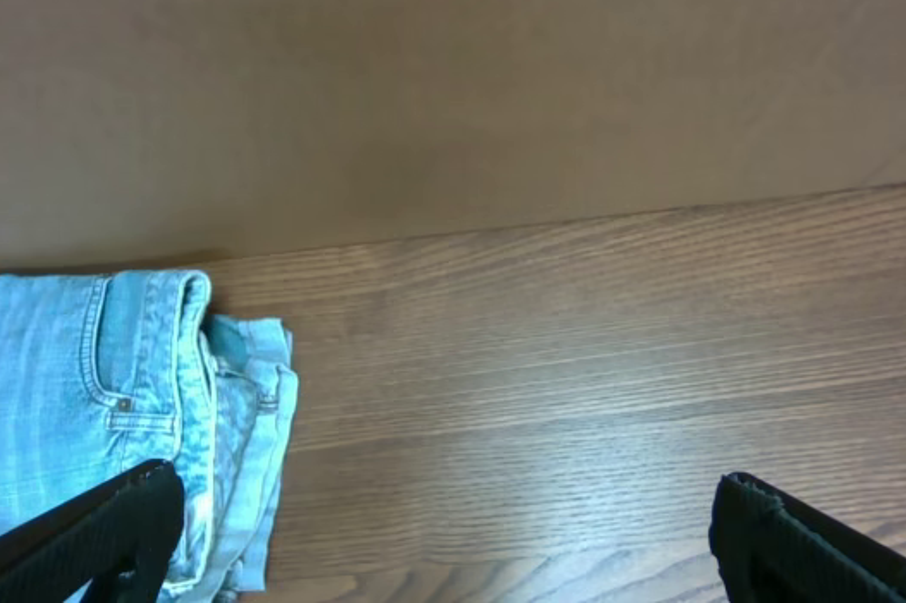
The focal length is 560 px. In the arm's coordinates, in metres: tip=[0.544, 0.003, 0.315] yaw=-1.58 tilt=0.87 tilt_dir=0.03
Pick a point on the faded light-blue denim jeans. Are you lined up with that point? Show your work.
Faded light-blue denim jeans: at (19, 397)
Where the gripper would land if it went straight down: (465, 527)
Gap right in the picture ≈ -0.315 m
Gap up in the picture ≈ 0.080 m
Picture right, in the arm's axes = (cos(yaw), sin(yaw)) = (cos(-1.58), sin(-1.58)) = (-0.009, -1.000)
Picture up, in the arm's axes = (-sin(yaw), cos(yaw)) = (1.000, -0.009)
Move = gap right × picture right + gap up × picture up = -0.315 × (-0.009, -1.000) + 0.080 × (1.000, -0.009) = (0.083, 0.314) m
Target = tip + move = (0.544, 0.003) + (0.083, 0.314) = (0.627, 0.317) m
Distance to move = √(0.083² + 0.314²) = 0.325 m
Lined up (within 0.02 m)? 0.325 ≥ 0.02, so no
